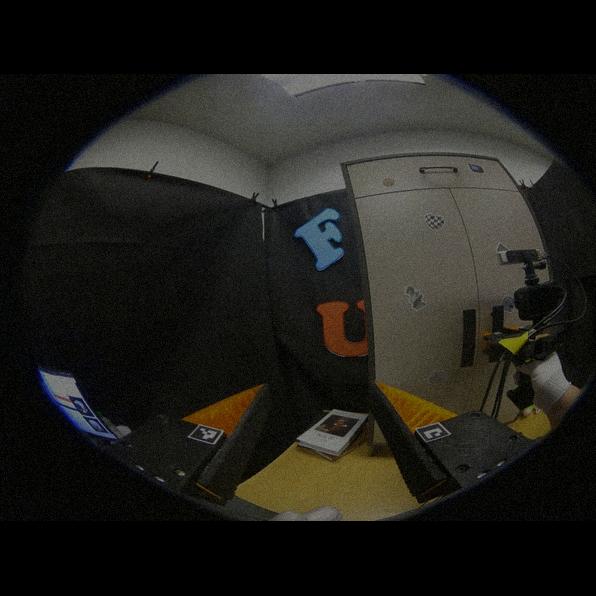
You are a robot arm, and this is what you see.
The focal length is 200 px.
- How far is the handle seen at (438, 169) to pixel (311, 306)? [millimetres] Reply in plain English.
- About 855 mm apart.
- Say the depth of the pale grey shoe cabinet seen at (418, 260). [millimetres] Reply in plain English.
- It's about 353 mm away.
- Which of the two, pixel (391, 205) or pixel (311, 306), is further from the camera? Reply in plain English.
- Pixel (311, 306), I'd say.
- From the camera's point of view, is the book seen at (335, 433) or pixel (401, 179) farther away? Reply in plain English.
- My answer is the book seen at (335, 433).
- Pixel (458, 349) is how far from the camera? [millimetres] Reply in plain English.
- 312 mm from the camera.
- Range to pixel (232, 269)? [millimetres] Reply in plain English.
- Roughly 860 mm from the viewpoint.
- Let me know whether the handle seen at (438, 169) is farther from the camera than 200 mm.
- yes
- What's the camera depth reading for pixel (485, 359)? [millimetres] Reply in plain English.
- Looks like 277 mm.
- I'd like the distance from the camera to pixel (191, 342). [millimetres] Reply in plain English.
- The depth is 675 mm.
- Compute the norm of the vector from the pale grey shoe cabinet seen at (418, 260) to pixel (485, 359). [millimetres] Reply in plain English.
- Approximately 314 mm.
